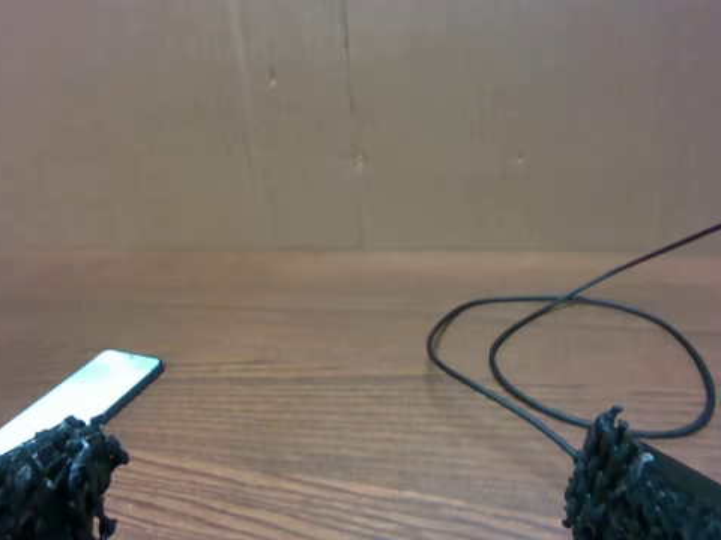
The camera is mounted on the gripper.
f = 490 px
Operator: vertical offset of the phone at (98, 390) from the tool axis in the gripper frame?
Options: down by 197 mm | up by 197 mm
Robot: down by 197 mm
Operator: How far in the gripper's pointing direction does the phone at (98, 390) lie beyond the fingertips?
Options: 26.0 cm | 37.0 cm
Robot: 26.0 cm
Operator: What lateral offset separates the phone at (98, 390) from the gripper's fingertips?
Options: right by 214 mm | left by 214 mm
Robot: left by 214 mm
